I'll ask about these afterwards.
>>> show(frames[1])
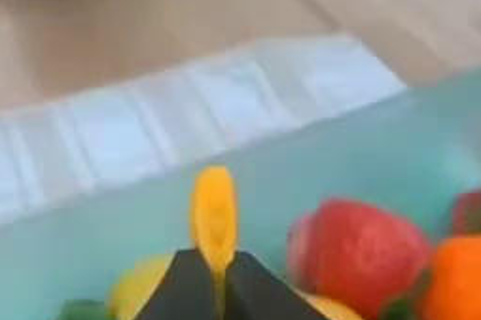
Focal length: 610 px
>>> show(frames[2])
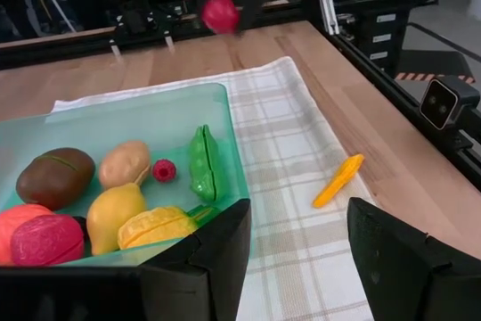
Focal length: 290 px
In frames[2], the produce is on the left.
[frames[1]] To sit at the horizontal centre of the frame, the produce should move left.
